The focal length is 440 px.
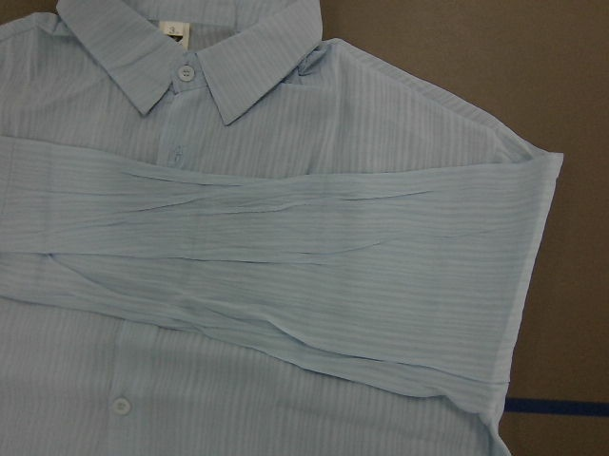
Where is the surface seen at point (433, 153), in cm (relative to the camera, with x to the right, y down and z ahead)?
(9.7, -5.6, 33.6)

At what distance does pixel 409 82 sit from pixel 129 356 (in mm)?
296

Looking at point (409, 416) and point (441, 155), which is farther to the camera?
point (441, 155)

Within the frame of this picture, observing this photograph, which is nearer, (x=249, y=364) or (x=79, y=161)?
(x=249, y=364)

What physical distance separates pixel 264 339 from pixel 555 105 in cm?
28.5

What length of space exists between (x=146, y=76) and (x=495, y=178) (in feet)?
0.923

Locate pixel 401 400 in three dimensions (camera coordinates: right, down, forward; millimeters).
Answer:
(67, 123, 311)

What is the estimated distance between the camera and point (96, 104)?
0.348 meters

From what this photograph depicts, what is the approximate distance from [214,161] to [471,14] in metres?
0.236

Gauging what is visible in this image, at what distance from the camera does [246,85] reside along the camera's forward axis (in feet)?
1.131

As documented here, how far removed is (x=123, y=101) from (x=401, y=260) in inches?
9.81

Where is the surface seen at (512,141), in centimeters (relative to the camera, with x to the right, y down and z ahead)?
(15.8, -6.6, 33.6)

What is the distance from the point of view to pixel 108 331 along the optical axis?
0.322m

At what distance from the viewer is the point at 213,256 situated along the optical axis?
1.074 feet

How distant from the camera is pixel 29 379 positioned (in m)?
0.319

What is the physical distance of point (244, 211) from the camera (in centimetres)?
33.2

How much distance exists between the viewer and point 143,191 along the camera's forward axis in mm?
336

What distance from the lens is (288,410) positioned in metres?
0.312

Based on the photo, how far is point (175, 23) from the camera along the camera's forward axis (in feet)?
1.160

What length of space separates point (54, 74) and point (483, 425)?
1.375 feet
